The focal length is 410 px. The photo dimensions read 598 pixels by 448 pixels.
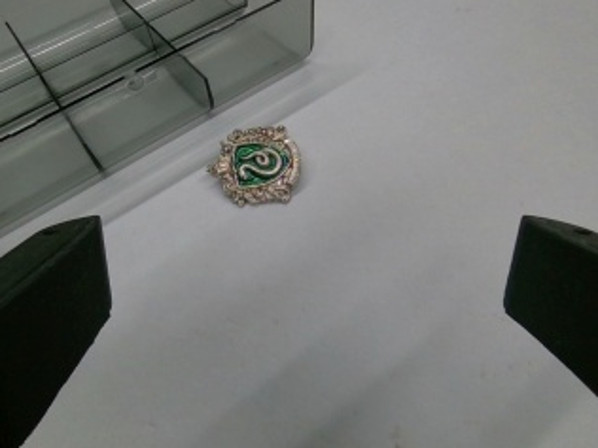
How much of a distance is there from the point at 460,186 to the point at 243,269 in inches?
3.77

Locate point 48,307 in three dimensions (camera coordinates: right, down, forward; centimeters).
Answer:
(-4.3, 1.4, 6.7)

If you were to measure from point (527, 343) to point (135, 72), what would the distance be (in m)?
0.17

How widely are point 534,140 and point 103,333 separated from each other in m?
0.20

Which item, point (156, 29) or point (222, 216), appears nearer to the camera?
point (222, 216)

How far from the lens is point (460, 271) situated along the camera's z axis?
154 mm

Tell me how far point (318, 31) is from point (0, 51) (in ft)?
0.60

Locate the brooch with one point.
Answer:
(258, 165)

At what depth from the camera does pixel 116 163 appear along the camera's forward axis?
0.18 meters

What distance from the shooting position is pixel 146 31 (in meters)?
0.21

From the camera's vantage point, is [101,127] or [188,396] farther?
[101,127]

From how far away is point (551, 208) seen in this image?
0.17 metres

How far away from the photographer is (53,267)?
2.70 inches

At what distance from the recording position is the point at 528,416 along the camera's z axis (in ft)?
0.42

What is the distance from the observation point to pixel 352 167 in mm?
182

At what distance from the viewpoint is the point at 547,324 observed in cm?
8.5

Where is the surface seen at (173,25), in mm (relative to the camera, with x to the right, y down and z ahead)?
(-68, -107, 218)

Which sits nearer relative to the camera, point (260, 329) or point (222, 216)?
point (260, 329)

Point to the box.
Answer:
[65, 103]
